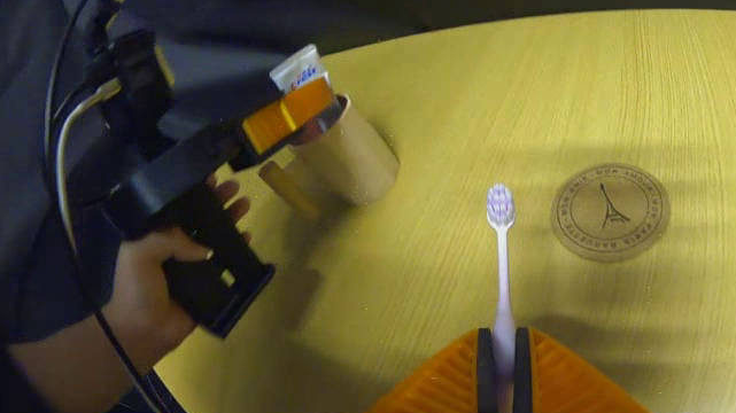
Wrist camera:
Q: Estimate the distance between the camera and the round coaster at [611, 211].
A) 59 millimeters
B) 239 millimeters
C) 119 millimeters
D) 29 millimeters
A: B) 239 millimeters
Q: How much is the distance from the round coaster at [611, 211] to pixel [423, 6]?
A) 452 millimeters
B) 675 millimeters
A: A) 452 millimeters
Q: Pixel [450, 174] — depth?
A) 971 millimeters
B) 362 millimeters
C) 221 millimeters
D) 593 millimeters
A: B) 362 millimeters
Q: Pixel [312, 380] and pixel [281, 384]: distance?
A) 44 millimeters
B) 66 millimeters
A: A) 44 millimeters
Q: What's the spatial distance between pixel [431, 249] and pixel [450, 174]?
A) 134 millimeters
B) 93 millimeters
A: B) 93 millimeters
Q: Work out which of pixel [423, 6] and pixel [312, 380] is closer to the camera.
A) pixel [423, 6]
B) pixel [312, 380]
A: B) pixel [312, 380]
